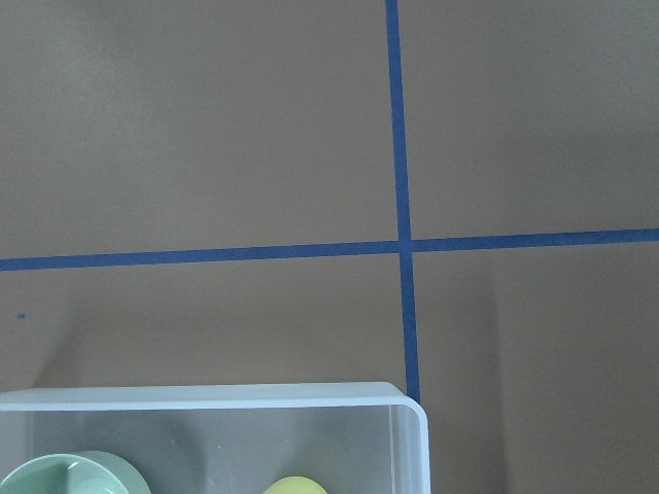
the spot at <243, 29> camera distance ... 40.7 centimeters
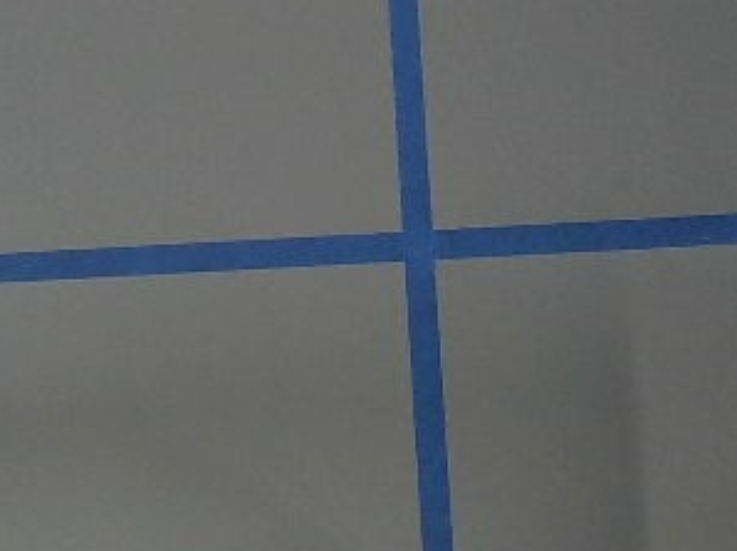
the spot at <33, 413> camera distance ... 38.1 centimeters
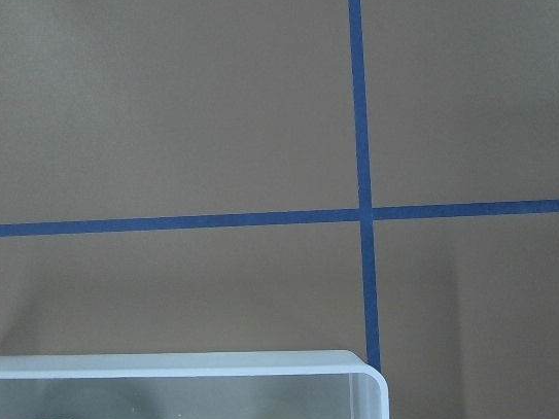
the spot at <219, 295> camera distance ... 38.3 centimeters
